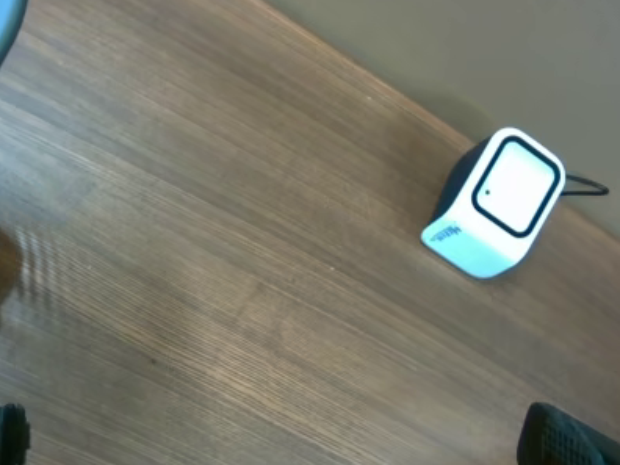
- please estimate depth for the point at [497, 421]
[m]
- It's roughly 0.50 meters from the lens.
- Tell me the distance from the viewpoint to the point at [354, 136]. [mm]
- The depth is 547 millimeters.
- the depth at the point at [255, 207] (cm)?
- 48 centimeters from the camera.
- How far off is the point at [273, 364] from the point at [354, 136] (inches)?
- I'd say 10 inches.
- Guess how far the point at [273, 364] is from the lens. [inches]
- The point at [273, 364] sits about 17 inches away.
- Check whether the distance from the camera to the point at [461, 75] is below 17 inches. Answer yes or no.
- No.
